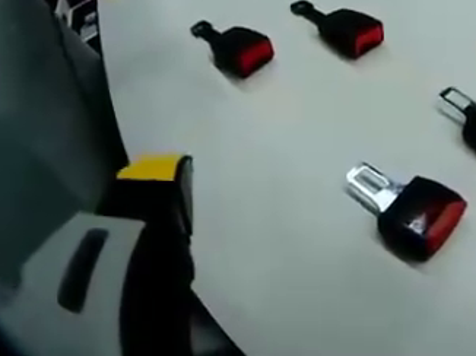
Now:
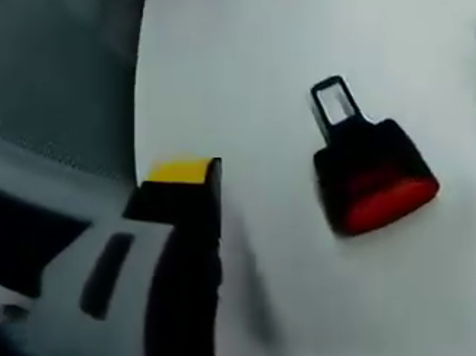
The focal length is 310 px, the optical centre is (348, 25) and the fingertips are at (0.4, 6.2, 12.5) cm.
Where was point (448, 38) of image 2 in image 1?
[419, 117]
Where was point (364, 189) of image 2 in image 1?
[427, 220]
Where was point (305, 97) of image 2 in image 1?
[339, 183]
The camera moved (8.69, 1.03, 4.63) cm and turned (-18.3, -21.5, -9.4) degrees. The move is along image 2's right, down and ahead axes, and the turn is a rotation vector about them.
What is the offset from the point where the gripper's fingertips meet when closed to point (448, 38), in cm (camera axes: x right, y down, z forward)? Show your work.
Match in image 1: (419, 117)
Lens distortion: small
Without the rotation = (419, 117) rotated by (18.3, 21.5, 9.4) degrees = (542, 43)
Shift in x = 542 − 448 = 94 px
Pixels from centre = 542 − 348 = 194 px
Depth = (focal length × move right − pixels from centre × move ahead) ÷ shift = (310 × 8.69 − 194 × 4.63) ÷ 94 = (2693.9 − 898.22) ÷ 94 = 1795.68 ÷ 94 = 19.1 cm
Right of the camera ≈ 6.4 cm
Down from the camera ≈ 0.8 cm
From the fingertips = (right, down, depth) − fingertips = (6.4, 0.8, 19.1) − (0.4, 6.2, 12.5) = (6.0, -5.4, 6.6) cm
Between the fingers? no
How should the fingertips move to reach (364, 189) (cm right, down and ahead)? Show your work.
Match in image 1: (427, 220)
Lens distortion: significant, but it mostly cancels in the depth
Without the rotation = (427, 220) rotated by (18.3, 21.5, 9.4) degrees = (519, 139)
Shift in x = 519 − 364 = 155 px
Pixels from centre = 519 − 348 = 171 px
Depth = (focal length × move right − pixels from centre × move ahead) ÷ shift = (310 × 8.69 − 171 × 4.63) ÷ 155 = (2693.9 − 791.73) ÷ 155 = 1902.17 ÷ 155 = 12.3 cm
Right of the camera ≈ 0.7 cm
Down from the camera ≈ 7.2 cm
From the fingertips = (right, down, depth) − fingertips = (0.7, 7.2, 12.3) − (0.4, 6.2, 12.5) = (0.3, 1.0, -0.2) cm
Between the fingers? maybe
